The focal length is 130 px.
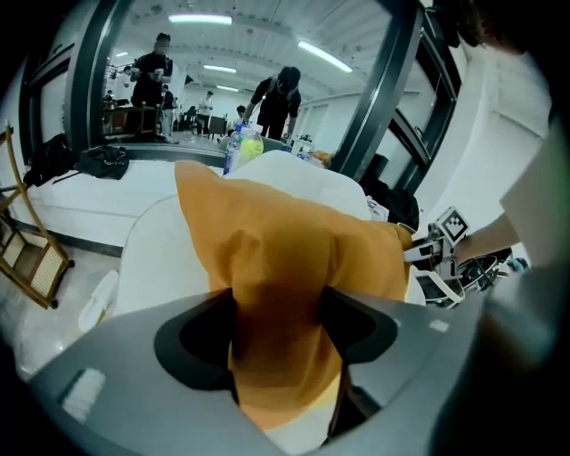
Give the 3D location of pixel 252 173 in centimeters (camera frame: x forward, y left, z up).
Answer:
(24.4, 5.7, 10.4)

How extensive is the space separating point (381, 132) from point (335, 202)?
68.2cm

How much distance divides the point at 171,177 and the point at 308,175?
0.470 m

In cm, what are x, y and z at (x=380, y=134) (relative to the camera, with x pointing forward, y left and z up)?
(57.7, -56.6, 53.6)

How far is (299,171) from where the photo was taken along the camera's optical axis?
0.292 meters

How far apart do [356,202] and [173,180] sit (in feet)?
2.021

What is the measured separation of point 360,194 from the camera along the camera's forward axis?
15.68 inches

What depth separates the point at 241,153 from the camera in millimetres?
343

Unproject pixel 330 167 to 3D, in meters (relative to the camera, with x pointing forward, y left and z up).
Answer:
(0.935, -0.368, 0.449)

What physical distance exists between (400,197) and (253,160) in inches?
41.67

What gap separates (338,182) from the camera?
0.355 m

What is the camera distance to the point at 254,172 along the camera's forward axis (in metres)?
0.245

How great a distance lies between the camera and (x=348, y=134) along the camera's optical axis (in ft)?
2.475

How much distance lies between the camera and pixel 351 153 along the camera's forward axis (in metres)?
0.747

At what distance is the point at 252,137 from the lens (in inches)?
13.10

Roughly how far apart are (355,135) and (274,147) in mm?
598

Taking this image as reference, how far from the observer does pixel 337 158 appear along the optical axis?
86.1 cm
